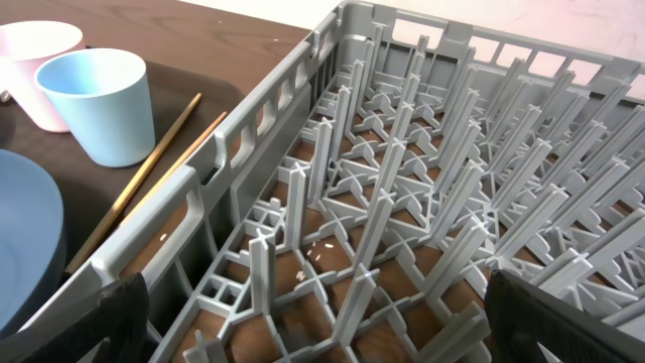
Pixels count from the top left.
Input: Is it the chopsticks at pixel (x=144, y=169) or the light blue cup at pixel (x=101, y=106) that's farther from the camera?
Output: chopsticks
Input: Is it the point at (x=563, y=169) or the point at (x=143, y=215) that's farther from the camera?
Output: point at (x=563, y=169)
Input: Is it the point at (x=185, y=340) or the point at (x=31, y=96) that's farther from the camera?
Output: point at (x=31, y=96)
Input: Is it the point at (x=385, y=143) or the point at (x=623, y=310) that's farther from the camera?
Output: point at (x=385, y=143)
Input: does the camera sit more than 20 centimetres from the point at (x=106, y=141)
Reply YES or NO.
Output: YES
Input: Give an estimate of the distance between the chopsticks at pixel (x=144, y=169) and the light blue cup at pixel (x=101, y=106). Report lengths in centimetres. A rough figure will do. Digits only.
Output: 7
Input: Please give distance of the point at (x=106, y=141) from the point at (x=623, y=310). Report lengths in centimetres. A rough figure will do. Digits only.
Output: 41
